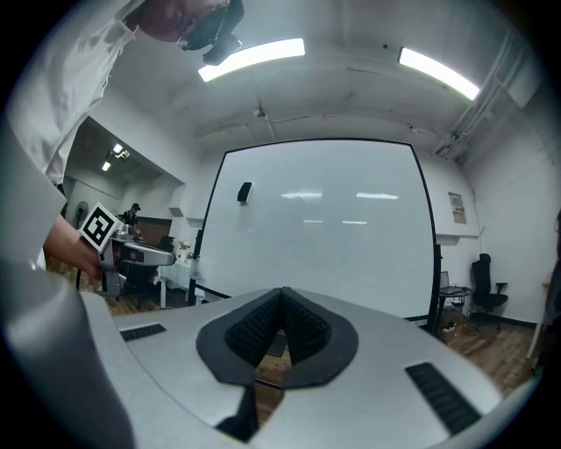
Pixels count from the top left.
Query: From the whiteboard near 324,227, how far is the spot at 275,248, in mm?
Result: 235mm.
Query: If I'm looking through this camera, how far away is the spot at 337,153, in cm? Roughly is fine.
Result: 63cm.
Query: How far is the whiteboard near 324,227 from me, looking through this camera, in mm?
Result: 551mm.
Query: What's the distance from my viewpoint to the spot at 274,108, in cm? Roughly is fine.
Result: 183cm.
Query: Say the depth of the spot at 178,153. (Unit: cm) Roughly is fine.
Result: 207cm.
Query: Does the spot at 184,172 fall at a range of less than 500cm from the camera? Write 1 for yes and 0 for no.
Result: 1
